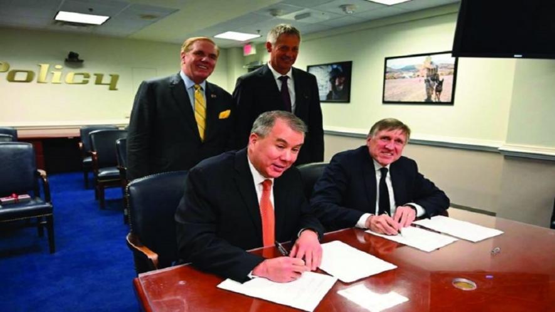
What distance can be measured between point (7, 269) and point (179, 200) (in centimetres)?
213

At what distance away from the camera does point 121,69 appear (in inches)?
298

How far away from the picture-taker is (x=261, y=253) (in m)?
1.33

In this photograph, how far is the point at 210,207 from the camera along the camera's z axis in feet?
4.42

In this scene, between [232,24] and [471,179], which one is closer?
[471,179]

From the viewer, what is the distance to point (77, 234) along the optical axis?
3.64 meters

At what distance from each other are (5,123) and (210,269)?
7.42m

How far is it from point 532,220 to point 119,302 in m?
3.88

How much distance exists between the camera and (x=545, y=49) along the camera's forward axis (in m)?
2.23

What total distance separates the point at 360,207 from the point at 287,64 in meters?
1.06

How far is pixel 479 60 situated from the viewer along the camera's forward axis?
4.24 meters

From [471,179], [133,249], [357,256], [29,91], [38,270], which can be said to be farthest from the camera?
[29,91]

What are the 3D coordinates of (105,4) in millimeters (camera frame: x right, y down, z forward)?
(-2328, -2052, 4797)

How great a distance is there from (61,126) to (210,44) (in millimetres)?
6225

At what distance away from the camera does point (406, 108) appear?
509 cm

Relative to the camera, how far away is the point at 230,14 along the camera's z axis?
524 cm

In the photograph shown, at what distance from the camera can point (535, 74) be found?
135 inches

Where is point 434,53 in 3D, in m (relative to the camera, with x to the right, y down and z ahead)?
(2.08, -1.35, 4.67)

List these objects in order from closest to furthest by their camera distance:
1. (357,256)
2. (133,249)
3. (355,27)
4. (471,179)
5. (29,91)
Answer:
(357,256), (133,249), (471,179), (355,27), (29,91)

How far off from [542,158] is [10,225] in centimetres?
556

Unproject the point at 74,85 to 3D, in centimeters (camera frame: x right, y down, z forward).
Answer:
(-410, -142, 714)

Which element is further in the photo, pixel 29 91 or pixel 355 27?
pixel 29 91

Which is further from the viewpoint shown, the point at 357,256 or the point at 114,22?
the point at 114,22
